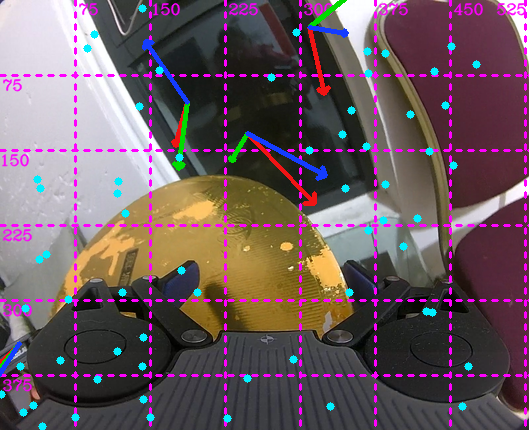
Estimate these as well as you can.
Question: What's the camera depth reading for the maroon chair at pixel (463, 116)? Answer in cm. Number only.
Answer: 32.3

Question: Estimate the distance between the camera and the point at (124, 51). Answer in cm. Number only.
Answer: 44.1

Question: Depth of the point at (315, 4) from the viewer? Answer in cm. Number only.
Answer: 36.9

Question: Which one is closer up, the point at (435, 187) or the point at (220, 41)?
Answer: point at (435, 187)

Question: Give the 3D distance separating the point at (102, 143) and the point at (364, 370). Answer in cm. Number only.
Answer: 70.8

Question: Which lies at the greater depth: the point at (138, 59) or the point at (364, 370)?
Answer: point at (138, 59)

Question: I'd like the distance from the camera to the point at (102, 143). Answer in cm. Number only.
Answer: 52.6

